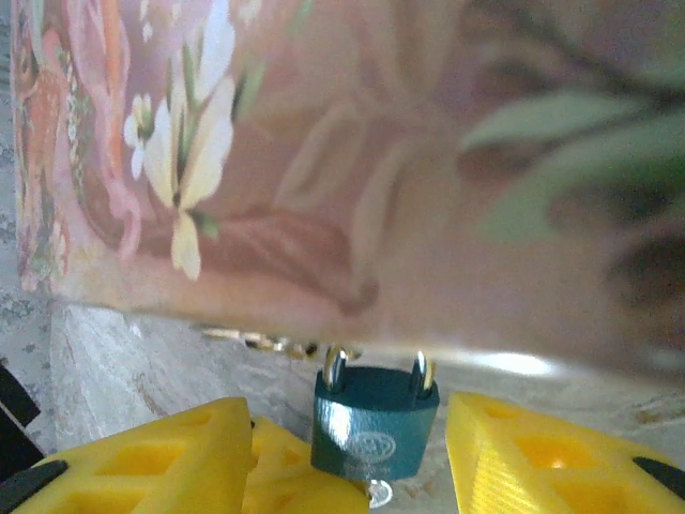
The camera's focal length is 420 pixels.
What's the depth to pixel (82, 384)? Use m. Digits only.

0.419

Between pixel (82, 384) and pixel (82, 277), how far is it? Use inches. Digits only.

16.2

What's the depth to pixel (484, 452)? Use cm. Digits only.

6.7

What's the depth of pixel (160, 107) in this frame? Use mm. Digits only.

63

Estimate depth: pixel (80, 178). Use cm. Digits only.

8.8

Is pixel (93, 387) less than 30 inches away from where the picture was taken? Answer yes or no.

yes

